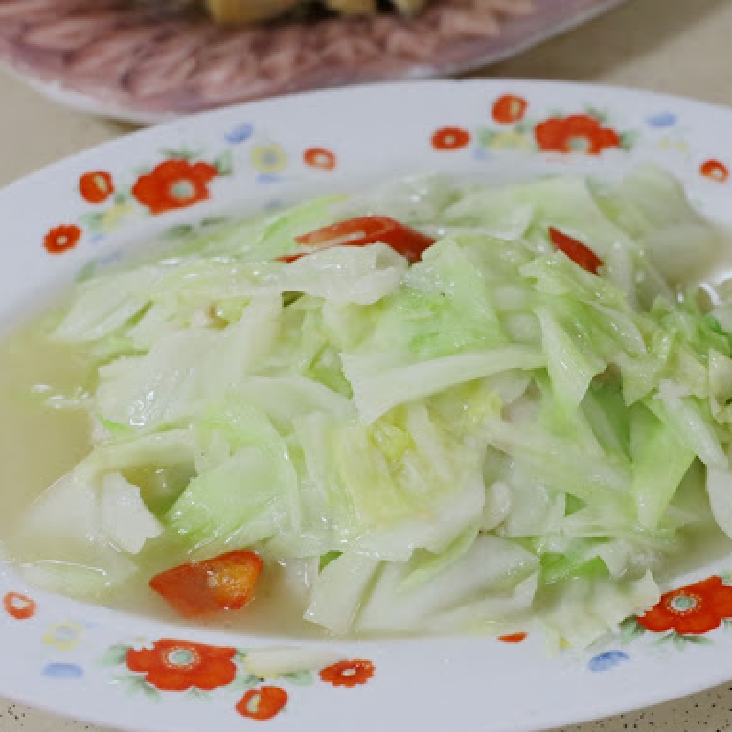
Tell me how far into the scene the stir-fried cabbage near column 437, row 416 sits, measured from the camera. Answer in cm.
44.7 centimeters
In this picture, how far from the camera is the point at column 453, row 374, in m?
0.446 meters
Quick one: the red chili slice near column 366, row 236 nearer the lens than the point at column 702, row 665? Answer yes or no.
No
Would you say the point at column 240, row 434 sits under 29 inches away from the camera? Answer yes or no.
Yes
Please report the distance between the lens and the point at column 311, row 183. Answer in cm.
54.2 centimeters
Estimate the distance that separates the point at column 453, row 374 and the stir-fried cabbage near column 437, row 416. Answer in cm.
1.1 centimeters
